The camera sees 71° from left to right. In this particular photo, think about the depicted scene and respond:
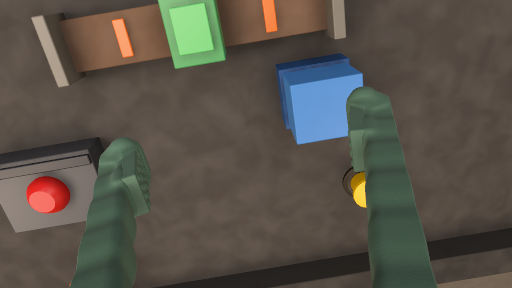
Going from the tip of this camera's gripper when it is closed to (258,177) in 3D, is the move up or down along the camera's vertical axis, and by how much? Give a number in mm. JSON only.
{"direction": "down", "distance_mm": 61}

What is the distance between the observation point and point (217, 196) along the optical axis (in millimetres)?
623

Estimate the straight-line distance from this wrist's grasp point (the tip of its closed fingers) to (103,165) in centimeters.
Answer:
6.5

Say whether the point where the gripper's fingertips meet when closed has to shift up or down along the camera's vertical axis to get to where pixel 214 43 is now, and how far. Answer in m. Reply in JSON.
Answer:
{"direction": "up", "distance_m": 0.120}

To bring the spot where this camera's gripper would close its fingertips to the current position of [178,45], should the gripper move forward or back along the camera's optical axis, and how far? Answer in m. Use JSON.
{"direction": "forward", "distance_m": 0.264}

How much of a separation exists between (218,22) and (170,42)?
0.064 meters

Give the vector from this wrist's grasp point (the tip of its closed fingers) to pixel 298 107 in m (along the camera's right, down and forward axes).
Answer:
(0.058, -0.041, 0.273)

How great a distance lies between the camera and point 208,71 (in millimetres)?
537

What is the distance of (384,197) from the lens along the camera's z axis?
9.5 cm

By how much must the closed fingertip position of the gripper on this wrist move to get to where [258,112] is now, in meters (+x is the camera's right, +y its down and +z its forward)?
(0.009, -0.045, 0.393)

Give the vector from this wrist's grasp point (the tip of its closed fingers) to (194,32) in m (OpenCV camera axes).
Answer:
(-0.069, -0.130, 0.259)

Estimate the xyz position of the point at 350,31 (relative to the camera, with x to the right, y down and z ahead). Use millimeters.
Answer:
(138, -165, 525)

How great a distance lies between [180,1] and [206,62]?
77 mm

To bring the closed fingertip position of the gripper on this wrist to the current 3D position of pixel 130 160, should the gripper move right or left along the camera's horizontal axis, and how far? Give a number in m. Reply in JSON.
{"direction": "left", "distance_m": 0.047}

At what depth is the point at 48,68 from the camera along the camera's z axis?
0.521 m

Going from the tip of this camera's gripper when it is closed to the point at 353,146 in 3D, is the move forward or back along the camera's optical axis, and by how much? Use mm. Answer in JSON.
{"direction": "back", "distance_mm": 39}

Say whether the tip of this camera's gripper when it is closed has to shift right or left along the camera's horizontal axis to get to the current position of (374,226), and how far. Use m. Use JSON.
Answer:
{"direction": "right", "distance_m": 0.033}

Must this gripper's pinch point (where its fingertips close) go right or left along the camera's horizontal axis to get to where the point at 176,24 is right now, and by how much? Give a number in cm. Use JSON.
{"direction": "left", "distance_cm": 9.0}

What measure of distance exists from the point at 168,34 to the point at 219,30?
62 millimetres

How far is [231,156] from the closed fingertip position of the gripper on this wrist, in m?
0.423
